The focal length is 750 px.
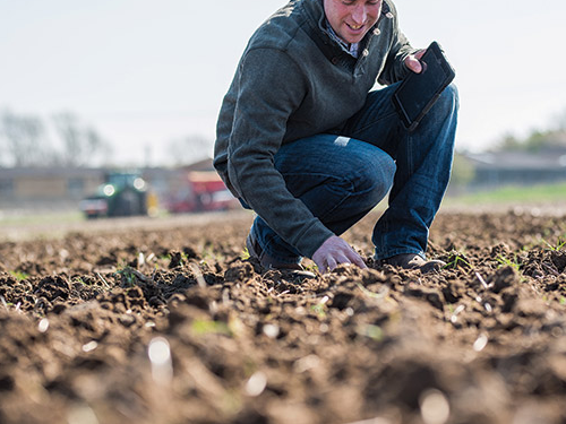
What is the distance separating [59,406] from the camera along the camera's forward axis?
127cm

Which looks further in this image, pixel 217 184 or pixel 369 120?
pixel 217 184

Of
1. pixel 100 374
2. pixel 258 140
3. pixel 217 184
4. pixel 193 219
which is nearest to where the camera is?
pixel 100 374

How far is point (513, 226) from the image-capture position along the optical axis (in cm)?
683

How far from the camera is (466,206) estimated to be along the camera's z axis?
59.6 feet

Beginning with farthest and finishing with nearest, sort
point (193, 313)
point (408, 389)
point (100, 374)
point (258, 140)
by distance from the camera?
point (258, 140), point (193, 313), point (100, 374), point (408, 389)

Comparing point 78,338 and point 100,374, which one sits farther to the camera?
point 78,338

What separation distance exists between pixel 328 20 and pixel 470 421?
101 inches

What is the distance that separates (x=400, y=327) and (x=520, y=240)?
377 cm

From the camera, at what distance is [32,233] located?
40.1ft

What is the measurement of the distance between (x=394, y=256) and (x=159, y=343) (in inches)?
80.0

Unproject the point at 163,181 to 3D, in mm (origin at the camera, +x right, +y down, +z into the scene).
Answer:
(-7758, -1990, 48963)

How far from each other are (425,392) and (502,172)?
213 ft

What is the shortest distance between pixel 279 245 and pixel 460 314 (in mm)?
1762

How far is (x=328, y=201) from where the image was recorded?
3608 millimetres

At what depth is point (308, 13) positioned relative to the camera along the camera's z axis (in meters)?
3.36

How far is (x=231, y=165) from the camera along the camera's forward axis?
3330mm

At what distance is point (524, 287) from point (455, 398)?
126 centimetres

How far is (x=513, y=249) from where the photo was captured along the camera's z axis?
4.21 metres

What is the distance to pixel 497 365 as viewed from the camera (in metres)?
1.44

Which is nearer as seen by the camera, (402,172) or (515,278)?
(515,278)

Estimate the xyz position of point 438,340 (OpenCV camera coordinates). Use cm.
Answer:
(35, 29, 169)

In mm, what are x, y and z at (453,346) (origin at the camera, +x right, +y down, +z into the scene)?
(376, 297, 1667)
